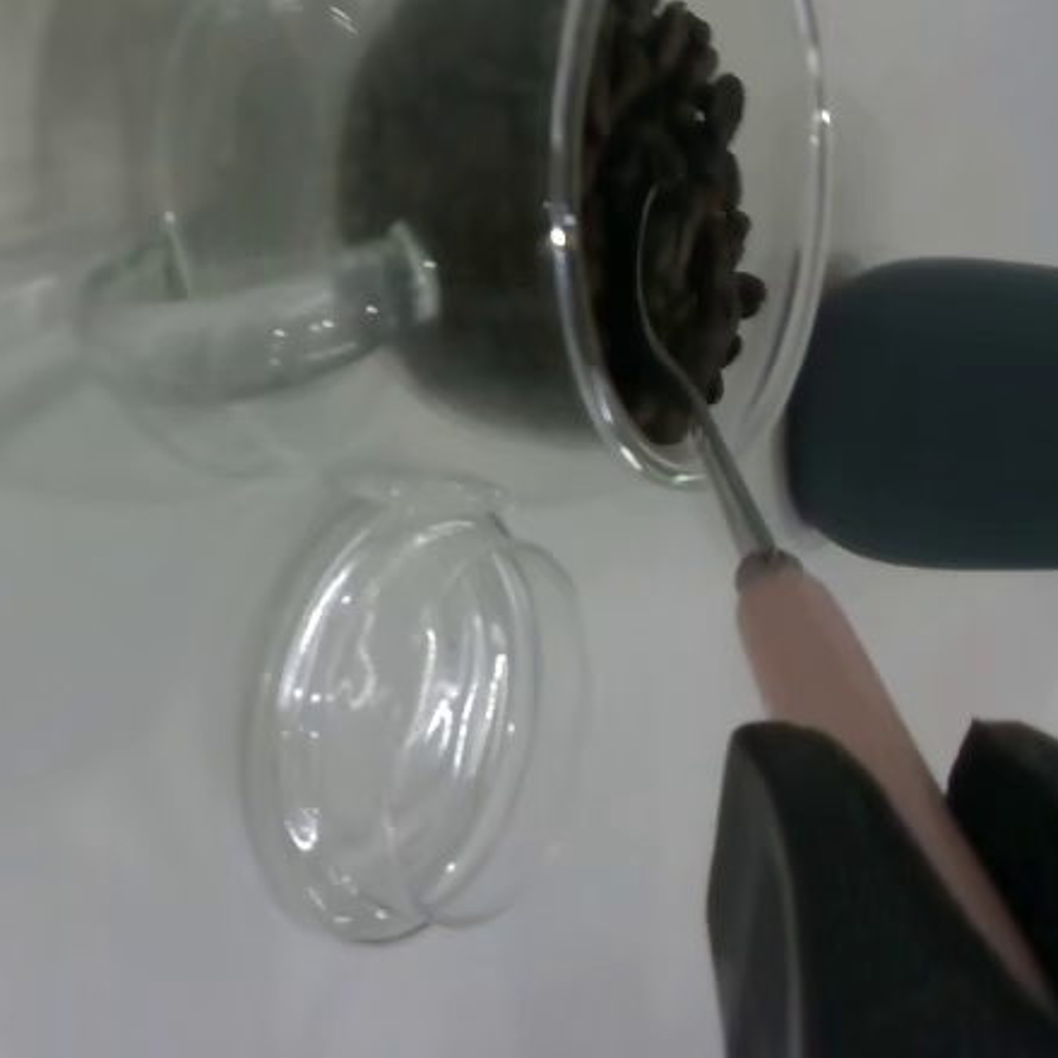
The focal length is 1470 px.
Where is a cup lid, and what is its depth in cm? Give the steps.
Position in the image: (417, 720)
Opposite edges: (394, 938), (442, 486)
Size in pixels = sqrt((442 - 394)**2 + (938 - 486)**2) = 455 px
Physical size ~ 9.5 cm
Depth = focal length * physical size / size in pixels = 1470 * 9.5 / 455 = 30.7 cm
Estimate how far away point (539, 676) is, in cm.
34.7
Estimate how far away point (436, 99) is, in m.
0.185
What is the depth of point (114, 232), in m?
0.230
